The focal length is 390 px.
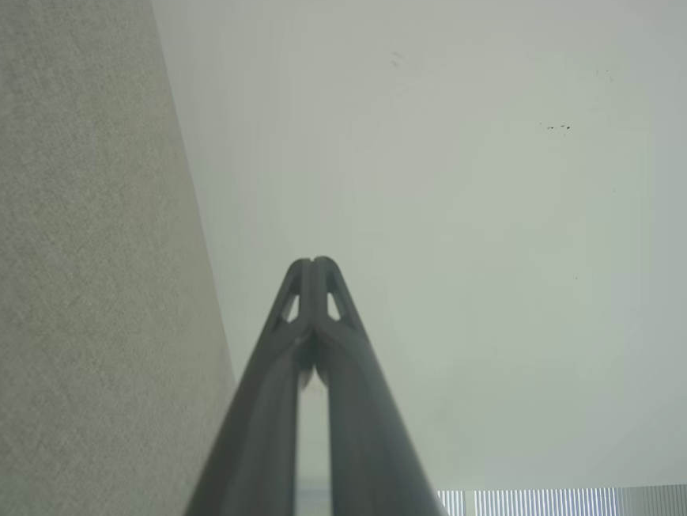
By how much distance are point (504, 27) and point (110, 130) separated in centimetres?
50.4

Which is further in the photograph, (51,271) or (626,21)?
(626,21)

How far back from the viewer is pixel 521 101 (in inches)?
21.82

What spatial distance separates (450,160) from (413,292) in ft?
0.850

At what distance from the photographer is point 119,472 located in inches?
9.53

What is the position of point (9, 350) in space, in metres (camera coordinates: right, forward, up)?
(-0.145, 0.159, -0.040)

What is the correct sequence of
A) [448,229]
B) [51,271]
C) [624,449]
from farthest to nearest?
[624,449] → [448,229] → [51,271]

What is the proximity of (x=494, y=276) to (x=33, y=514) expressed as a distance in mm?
683

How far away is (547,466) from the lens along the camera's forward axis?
975mm

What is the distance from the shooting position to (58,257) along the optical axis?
0.186 metres

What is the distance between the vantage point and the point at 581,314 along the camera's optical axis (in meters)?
0.740

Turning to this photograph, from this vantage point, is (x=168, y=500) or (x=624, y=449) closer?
(x=168, y=500)

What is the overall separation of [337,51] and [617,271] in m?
0.613

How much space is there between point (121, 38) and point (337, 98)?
34.1cm

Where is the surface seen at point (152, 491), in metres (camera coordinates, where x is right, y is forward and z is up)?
(-0.143, 0.283, -0.174)

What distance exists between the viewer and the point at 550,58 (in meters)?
0.523

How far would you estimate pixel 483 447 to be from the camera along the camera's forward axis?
93.4 centimetres

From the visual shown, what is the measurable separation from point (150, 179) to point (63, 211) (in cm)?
9.7

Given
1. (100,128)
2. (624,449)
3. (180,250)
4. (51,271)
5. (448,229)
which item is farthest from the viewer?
(624,449)

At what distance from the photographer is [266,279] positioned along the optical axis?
0.724m

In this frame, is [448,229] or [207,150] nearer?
[207,150]

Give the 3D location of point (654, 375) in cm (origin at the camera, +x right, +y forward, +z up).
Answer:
(66.2, 82.7, -25.1)

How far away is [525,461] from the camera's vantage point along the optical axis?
0.966 m
